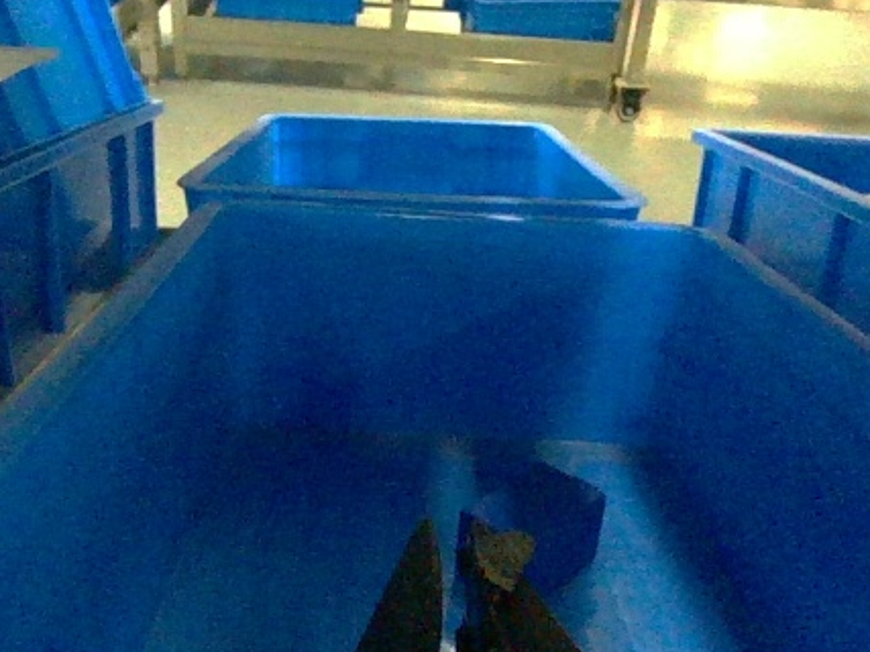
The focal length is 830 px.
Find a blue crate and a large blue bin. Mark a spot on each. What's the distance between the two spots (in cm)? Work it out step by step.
Blue crate: pixel (469, 166), depth ≈ 93.9 cm
Large blue bin: pixel (803, 200), depth ≈ 69.5 cm
Gap in the image plane ≈ 27.2 cm
Depth gap = 93.9 - 69.5 = 24.4 cm
Straight-line distance = √(gap in the image plane² + depth gap²) = √(27.2² + 24.4²) = 36.5 cm
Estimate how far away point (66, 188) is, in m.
0.69
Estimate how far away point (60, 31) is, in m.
0.72
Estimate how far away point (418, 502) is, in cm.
50.5
